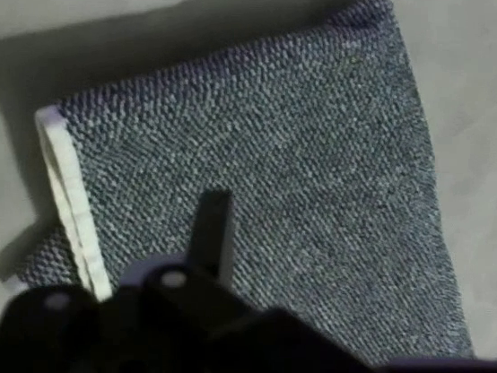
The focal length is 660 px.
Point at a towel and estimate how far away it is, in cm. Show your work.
Position in the image: (274, 146)
Opposite edges: (33, 253), (435, 172)
Size in the image = sqrt((435 - 33)^2 + (253 - 172)^2) = 410 px
Actual size: about 21.3 cm
Distance from the camera = focal length * actual size / size in the image = 660 * 21.3 / 410 = 34.3 cm
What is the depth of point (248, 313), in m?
0.101
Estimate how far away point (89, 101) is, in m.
0.275
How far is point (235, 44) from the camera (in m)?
0.330
